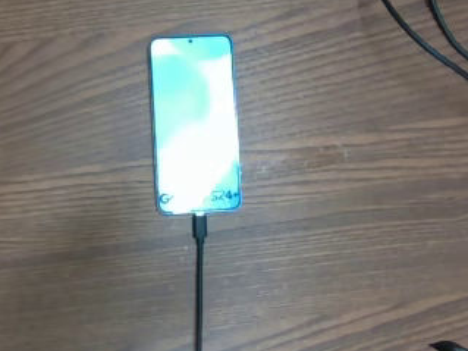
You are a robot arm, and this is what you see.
How long is the phone in centimetres? Return JSON.
Answer:
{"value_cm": 15.8}
How wide does the hand have to open to take the phone in centimetres? Return JSON.
Answer:
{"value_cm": 7.5}
Where along the depth axis is the phone, counting from the camera in centimetres? Return JSON.
Answer:
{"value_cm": 42.6}
